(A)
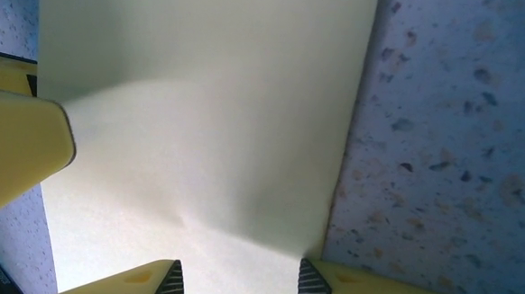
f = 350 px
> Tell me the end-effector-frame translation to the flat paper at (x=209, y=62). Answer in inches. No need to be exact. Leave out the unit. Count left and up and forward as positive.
0, 2, 1
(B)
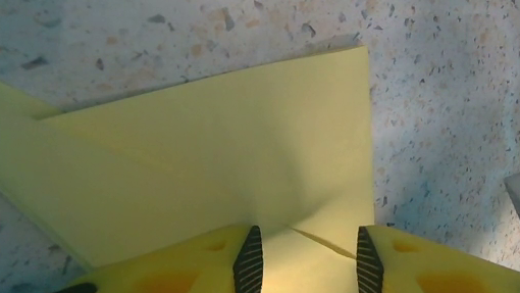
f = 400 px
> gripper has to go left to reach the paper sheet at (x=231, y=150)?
yes
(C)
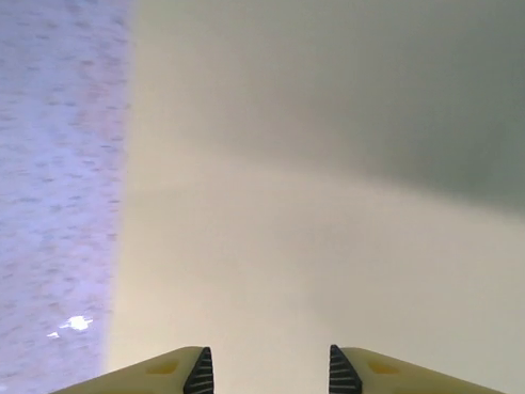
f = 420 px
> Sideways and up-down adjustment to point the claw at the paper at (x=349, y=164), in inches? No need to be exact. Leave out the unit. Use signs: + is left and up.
-1, 1
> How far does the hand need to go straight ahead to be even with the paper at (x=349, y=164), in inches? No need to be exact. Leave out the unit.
3
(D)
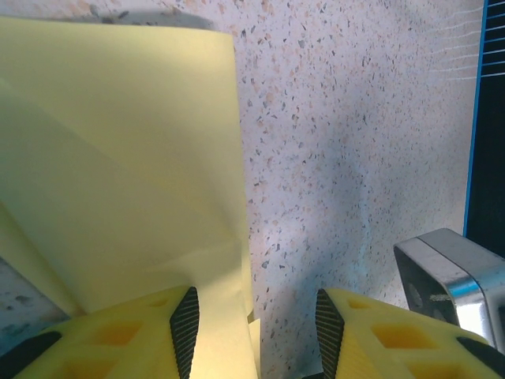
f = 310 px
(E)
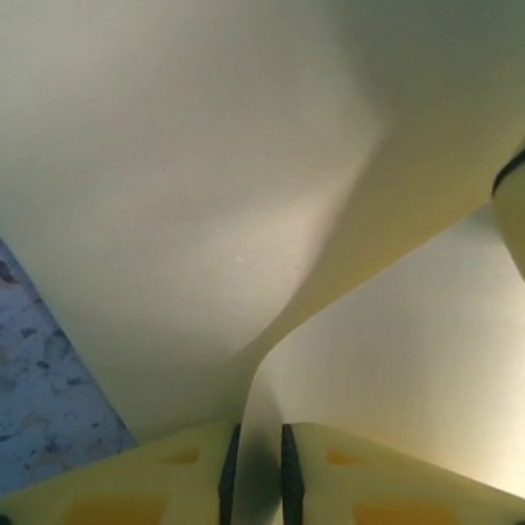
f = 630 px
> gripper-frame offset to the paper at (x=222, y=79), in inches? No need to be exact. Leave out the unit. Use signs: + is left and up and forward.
0, 2, 1
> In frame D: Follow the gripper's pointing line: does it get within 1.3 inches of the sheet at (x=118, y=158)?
no
